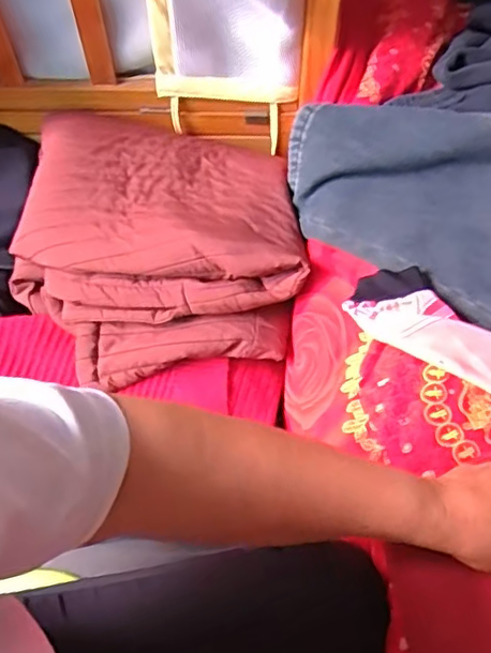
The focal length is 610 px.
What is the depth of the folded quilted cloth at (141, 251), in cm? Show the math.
Opposite edges: (10, 251), (306, 251)
Physical span ≈ 31.4 cm
Span in the image = 306 − 10 = 296 px
Depth = focal length × physical span / span in the image = 610 × 31.4 / 296 = 64.7 cm
